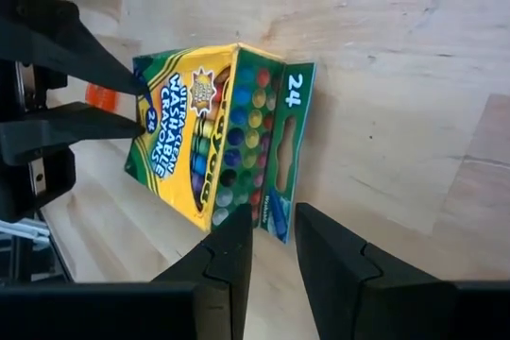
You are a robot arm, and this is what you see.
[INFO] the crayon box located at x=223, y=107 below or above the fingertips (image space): above
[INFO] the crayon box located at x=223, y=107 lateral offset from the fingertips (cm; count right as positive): -2.0
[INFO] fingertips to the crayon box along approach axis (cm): 2.2
